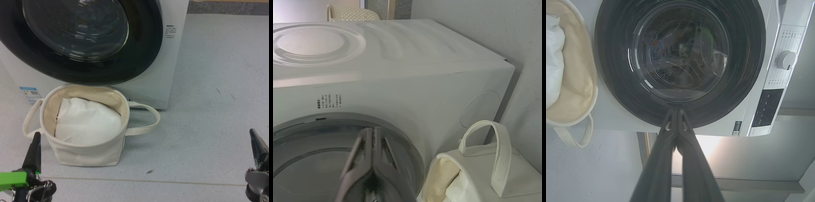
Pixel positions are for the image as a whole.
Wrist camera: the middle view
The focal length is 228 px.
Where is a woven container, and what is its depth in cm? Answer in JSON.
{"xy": [350, 13], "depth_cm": 91.0}
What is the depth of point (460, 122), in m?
0.518
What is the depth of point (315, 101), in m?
0.394
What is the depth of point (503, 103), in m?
0.548
